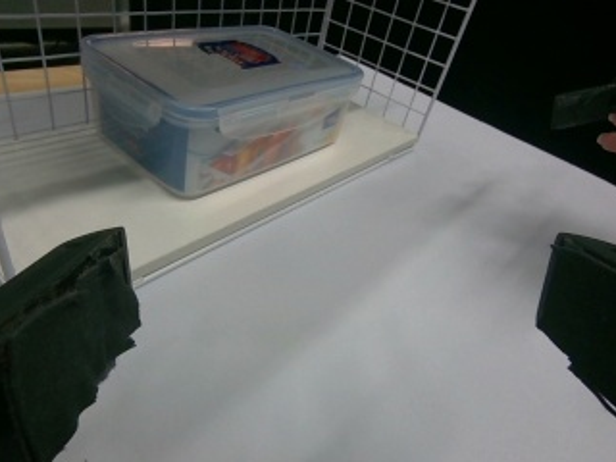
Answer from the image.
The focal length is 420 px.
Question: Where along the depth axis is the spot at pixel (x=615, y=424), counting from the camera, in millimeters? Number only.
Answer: 232

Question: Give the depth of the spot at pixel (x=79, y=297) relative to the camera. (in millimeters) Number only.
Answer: 68

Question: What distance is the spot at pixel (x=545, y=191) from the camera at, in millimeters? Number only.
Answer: 453

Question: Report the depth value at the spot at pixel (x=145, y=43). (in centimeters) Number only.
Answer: 28.9

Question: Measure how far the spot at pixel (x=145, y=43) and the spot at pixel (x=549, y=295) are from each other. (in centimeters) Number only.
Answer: 29.8

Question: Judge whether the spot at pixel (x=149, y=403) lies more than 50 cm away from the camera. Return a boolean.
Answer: False

